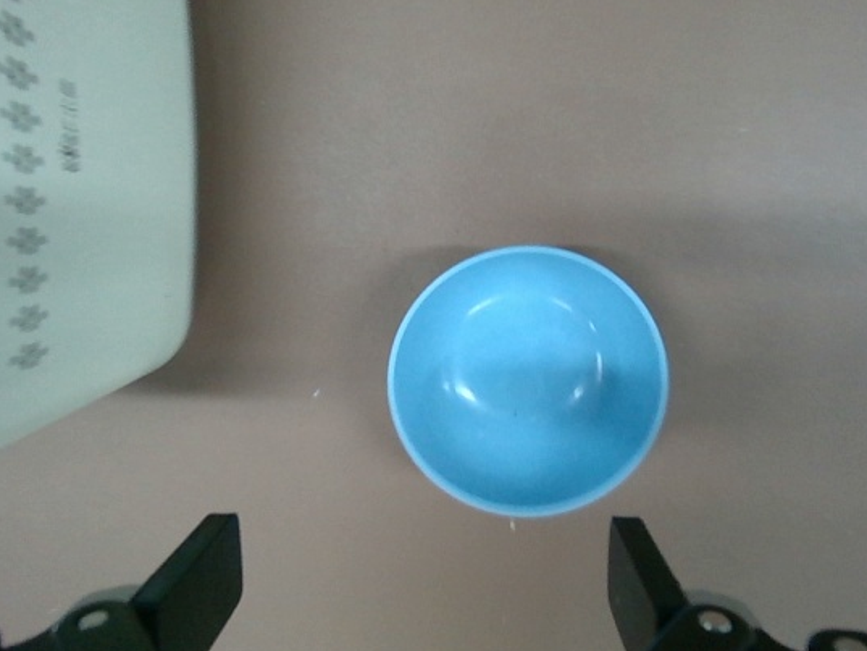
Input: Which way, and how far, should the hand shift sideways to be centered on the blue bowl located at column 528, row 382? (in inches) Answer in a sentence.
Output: Taken left-right from the claw, the blue bowl located at column 528, row 382 is located 1.8 inches to the right.
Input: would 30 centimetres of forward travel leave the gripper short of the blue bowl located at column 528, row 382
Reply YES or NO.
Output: NO.
